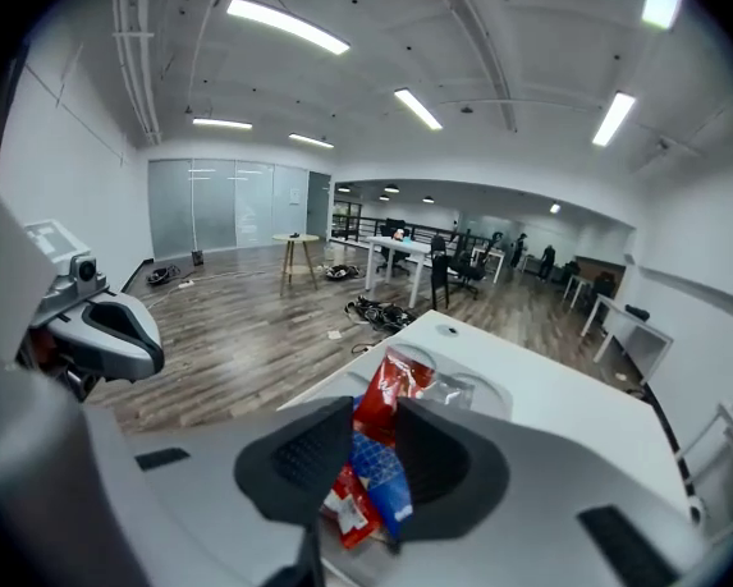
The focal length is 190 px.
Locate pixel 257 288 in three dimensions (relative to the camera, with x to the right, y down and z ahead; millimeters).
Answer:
(-1465, -76, 2430)

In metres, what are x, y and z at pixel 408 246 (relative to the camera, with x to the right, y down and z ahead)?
(0.498, -0.566, 2.229)

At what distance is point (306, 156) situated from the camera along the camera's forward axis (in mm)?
4816

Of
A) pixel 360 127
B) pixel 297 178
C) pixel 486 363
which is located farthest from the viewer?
pixel 297 178

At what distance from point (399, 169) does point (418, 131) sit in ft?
3.312

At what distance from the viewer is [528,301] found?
313.9 centimetres

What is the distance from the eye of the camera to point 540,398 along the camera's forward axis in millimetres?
275

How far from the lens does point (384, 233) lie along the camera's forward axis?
301.7 centimetres

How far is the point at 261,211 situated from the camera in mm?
4555

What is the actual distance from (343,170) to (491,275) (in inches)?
205.28

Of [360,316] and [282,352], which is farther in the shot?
[360,316]

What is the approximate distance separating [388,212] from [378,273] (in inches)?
120.69

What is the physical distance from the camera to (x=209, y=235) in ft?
12.676

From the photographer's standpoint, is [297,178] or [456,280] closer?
[456,280]

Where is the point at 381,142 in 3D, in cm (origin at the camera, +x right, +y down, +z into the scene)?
(34.7, -384.0, 420.4)

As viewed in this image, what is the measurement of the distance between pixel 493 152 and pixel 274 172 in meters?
5.176

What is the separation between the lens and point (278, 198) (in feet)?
15.575

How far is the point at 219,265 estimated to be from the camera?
317.1cm

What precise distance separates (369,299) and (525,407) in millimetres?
2217

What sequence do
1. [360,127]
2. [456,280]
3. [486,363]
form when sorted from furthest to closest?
1. [360,127]
2. [456,280]
3. [486,363]

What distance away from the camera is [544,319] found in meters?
2.438

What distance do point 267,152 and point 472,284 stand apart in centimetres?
591.5

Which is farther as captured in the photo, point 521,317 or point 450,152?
point 450,152
